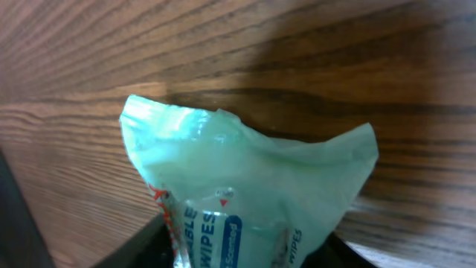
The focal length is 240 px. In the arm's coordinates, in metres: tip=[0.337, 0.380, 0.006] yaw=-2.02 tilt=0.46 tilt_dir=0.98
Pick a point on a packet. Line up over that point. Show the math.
Packet: at (253, 192)
Going straight down, the gripper lands at: (235, 221)
Gap right in the picture ≈ 0.008 m
Gap up in the picture ≈ 0.017 m
Picture right, in the arm's axes = (cos(yaw), sin(yaw)) = (cos(-2.02), sin(-2.02)) = (-0.434, -0.901)
Picture up, in the arm's axes = (-sin(yaw), cos(yaw)) = (0.901, -0.434)
Move = gap right × picture right + gap up × picture up = 0.008 × (-0.434, -0.901) + 0.017 × (0.901, -0.434) = (0.012, -0.015) m
Goal = tip + move = (0.337, 0.380) + (0.012, -0.015) = (0.349, 0.365) m
Length of the move = √(0.012² + (-0.015)²) = 0.019 m
Lined up before moving (within 0.02 m)? 0.019 < 0.02, so yes
